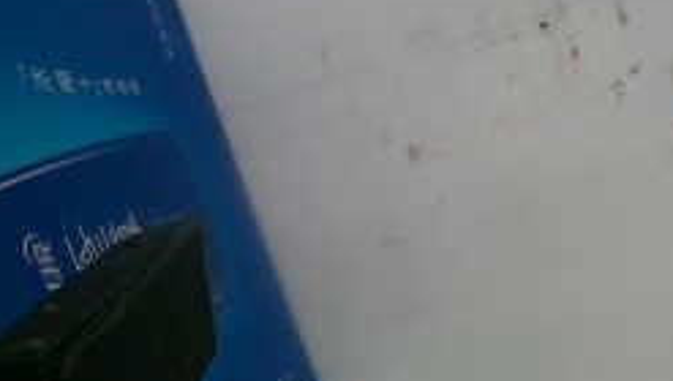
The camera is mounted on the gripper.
Let me know the depth of pixel column 107, row 53. Report lengths in centimetres. 20.7 cm
Let me know the depth of pixel column 241, row 338. Report lengths in centimetres. 22.9 cm
Let me know the depth of pixel column 162, row 205. Report lengths in centimetres. 20.8 cm
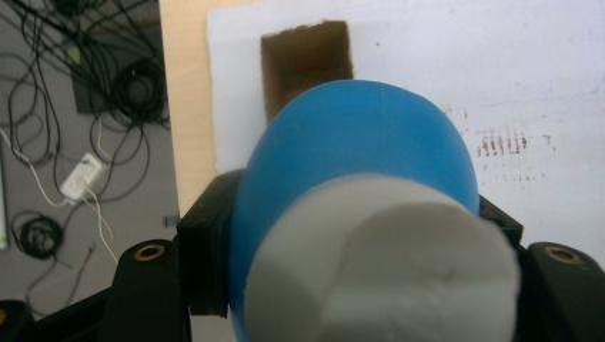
Let me know the depth of pixel column 69, row 46. Report lengths in centimetres. 127.1 cm
Let me know the depth of pixel column 428, row 29. Report lengths in centimetres. 47.4 cm
Let me know the depth of pixel column 360, row 37. Report lengths in centimetres. 48.7 cm
